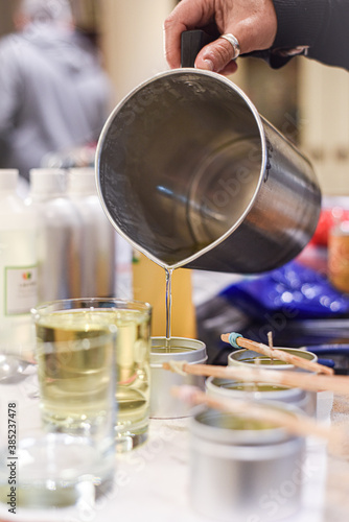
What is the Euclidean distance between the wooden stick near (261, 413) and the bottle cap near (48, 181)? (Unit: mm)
458 millimetres
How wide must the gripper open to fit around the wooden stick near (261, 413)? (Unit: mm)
9 millimetres
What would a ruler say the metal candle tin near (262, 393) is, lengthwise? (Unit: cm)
7.3 centimetres
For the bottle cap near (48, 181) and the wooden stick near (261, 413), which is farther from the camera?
The bottle cap
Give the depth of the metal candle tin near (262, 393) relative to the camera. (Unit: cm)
66.2 centimetres
